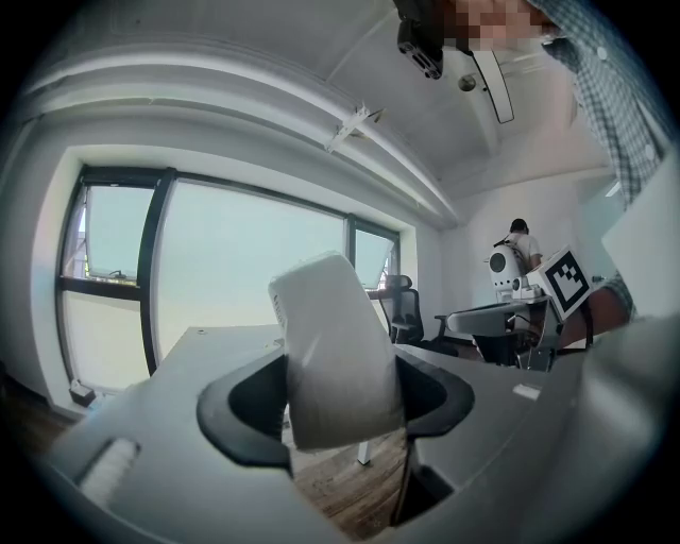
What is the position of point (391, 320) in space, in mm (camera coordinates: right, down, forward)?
(490, 493, 1467)

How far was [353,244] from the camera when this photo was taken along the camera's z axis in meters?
1.681

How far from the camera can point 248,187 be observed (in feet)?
3.549

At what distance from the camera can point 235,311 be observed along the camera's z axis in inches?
41.64

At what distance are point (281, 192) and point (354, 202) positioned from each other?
0.661 m

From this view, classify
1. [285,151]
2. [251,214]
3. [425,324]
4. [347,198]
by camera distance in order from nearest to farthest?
[285,151]
[251,214]
[347,198]
[425,324]

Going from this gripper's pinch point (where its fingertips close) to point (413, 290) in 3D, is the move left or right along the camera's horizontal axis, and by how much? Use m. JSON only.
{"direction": "right", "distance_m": 0.807}

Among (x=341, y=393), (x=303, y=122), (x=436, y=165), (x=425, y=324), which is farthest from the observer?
(x=436, y=165)

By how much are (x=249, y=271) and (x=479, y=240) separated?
314.4 centimetres

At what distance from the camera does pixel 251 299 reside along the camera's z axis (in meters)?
1.139

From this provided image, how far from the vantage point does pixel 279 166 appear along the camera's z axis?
3.158ft

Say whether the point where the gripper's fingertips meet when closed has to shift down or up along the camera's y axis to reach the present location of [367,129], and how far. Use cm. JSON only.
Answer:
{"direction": "up", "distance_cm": 94.7}

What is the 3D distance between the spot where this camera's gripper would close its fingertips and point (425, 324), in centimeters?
247.5

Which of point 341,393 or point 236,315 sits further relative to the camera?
point 236,315

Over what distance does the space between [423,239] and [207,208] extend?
2.519 metres

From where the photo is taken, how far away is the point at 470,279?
220.5 cm

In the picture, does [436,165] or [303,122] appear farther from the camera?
[436,165]

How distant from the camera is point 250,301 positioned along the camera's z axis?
1133 millimetres

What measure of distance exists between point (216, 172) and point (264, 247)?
678 millimetres

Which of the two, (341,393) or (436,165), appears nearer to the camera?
(341,393)

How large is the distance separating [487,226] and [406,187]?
176.3 centimetres

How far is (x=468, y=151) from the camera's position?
74.25 inches

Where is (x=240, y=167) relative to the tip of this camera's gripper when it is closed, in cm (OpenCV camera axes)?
(-68.0, -74.1, 75.4)

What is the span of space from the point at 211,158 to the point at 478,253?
132.59 inches

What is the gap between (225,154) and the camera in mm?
739

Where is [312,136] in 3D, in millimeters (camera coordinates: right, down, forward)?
(-186, -889, 878)

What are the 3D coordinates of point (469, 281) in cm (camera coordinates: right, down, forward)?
(210.7, 19.1, 221.5)
